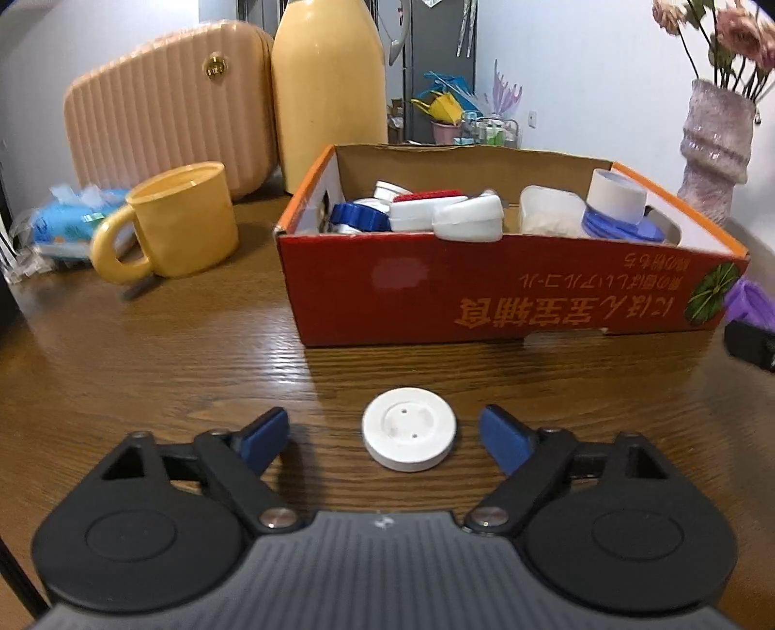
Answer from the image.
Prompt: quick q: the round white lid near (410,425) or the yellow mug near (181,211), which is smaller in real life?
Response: round white lid

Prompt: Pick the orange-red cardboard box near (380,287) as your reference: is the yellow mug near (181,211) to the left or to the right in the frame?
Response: left

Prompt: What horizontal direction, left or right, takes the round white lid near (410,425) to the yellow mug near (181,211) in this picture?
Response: left

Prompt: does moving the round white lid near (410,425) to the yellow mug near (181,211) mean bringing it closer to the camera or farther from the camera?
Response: farther

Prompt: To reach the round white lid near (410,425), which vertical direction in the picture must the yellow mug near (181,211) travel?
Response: down

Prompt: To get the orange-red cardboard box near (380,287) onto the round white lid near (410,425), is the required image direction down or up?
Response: down

